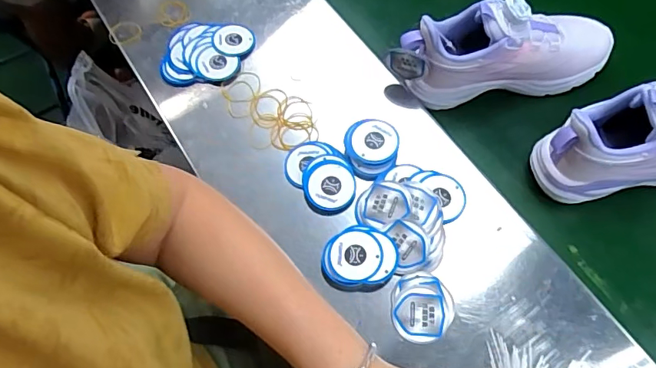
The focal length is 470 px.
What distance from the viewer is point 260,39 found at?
1.823 ft

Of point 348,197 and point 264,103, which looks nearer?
point 348,197

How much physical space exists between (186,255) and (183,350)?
71 millimetres

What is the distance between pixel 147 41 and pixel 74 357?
410 mm

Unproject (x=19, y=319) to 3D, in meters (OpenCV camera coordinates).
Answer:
(-0.150, 0.066, 0.231)

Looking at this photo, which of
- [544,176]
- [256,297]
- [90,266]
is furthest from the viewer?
[544,176]

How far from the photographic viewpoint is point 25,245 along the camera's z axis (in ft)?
0.810

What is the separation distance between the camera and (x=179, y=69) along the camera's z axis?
53.4 cm

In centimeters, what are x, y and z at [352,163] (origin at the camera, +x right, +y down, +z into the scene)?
(2.4, -2.0, 47.4)

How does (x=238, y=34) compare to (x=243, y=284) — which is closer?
(x=243, y=284)

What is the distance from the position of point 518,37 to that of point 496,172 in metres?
0.138

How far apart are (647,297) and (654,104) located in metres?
0.180

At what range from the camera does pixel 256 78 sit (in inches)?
20.81

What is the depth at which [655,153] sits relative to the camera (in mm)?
405

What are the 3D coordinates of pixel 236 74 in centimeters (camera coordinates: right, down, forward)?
(-10.3, -12.3, 53.1)

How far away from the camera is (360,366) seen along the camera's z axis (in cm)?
33.6

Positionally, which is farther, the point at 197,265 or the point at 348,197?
the point at 348,197

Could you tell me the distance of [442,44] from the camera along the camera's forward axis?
1.488 feet

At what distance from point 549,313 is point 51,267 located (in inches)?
15.15

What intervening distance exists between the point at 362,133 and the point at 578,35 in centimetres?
25.1

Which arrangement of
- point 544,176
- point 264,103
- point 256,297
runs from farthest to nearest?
point 264,103
point 544,176
point 256,297

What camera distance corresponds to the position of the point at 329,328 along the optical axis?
0.347 m

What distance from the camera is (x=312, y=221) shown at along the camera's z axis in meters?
0.459
